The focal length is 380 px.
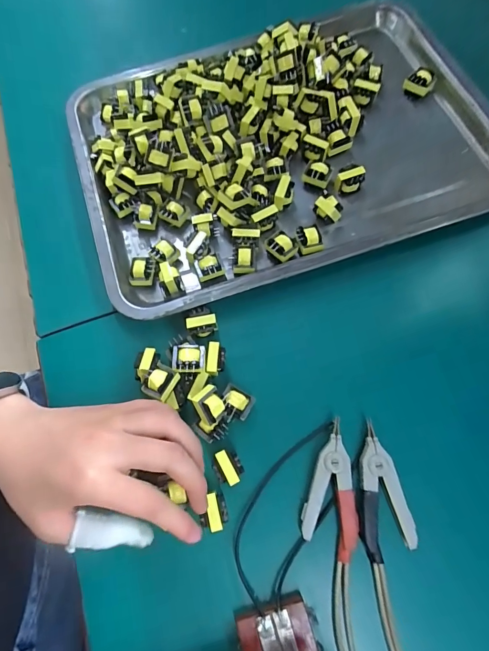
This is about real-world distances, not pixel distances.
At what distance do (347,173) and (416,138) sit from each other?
0.334 feet

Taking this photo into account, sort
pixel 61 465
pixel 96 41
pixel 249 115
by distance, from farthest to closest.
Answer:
pixel 96 41
pixel 249 115
pixel 61 465

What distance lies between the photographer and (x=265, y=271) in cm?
32.2

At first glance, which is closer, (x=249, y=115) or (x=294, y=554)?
(x=294, y=554)

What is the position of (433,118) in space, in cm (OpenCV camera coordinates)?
(18.8, -20.9, 39.8)

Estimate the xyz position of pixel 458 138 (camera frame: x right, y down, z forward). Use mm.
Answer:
(204, -181, 383)

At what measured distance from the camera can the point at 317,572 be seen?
27.6 cm

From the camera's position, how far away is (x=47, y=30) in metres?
0.696

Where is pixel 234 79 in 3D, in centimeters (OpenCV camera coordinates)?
(-1.2, -23.4, 35.8)

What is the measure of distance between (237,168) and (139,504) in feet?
0.892

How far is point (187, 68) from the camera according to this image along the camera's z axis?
357 millimetres

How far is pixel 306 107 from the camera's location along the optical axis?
1.191 ft

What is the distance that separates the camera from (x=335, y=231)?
1.184ft

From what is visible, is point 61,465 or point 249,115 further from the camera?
point 249,115

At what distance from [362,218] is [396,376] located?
0.711 feet

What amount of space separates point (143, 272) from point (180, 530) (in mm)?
204

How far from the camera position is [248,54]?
0.395 meters

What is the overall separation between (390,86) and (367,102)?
0.125 ft

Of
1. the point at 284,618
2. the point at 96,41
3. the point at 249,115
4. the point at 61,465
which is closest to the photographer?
the point at 61,465

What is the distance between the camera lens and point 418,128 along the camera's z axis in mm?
397

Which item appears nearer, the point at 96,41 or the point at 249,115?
the point at 249,115

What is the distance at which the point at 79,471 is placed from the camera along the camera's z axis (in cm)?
21.7

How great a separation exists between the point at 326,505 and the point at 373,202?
27.0 cm
